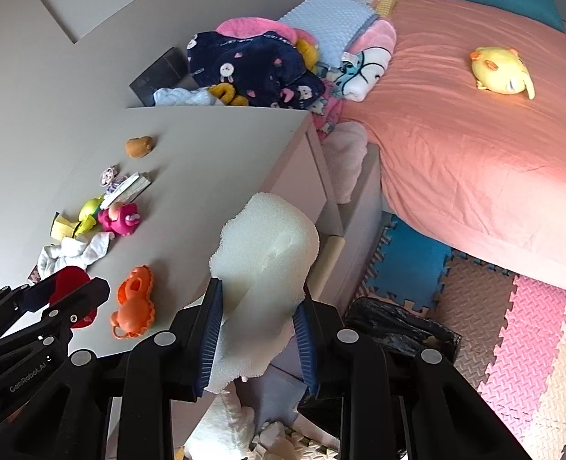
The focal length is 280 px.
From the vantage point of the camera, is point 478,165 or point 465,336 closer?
point 478,165

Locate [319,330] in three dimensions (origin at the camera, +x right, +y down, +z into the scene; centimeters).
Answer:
(1.2, 3.2, 8.6)

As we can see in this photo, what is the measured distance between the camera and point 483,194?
22.90 inches

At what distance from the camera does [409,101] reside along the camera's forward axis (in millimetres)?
648

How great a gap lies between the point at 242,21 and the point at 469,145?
64.3cm

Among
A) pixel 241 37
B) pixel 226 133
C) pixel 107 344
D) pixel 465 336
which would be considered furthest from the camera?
pixel 465 336

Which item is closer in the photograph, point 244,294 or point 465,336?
point 244,294

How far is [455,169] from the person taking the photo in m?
0.591

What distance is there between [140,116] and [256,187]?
0.383m

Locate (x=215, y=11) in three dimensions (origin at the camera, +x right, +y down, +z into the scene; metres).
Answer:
(-0.189, -0.662, 0.645)

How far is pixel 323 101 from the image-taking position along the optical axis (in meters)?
0.614

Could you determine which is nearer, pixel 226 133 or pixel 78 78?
pixel 226 133

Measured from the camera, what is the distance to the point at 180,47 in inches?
24.00

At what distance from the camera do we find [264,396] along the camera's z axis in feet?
2.780

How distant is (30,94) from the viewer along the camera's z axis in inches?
13.70

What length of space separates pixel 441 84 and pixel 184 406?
0.953m

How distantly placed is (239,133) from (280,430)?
0.872 metres

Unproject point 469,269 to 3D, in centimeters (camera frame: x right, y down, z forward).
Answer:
(65.8, 14.6, 82.4)

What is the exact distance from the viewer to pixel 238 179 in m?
0.305

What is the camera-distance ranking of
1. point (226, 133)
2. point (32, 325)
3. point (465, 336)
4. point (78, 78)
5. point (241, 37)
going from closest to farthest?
point (32, 325)
point (226, 133)
point (78, 78)
point (241, 37)
point (465, 336)

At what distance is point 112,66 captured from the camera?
48.6 cm

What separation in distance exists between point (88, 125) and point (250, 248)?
2.020 ft
